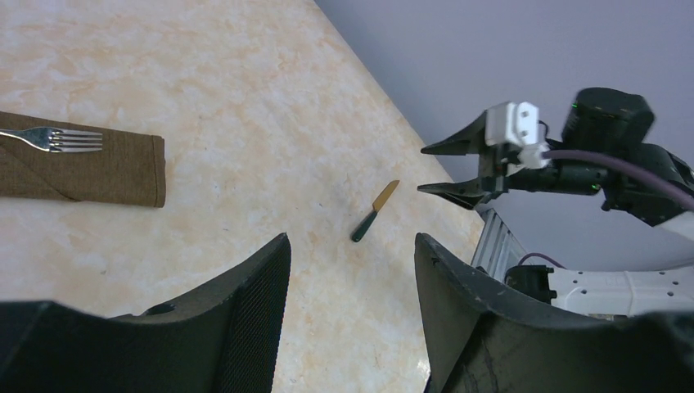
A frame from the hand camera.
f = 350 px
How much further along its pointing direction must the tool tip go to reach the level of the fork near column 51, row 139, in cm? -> 17.1
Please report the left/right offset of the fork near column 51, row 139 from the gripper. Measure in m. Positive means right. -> -0.284
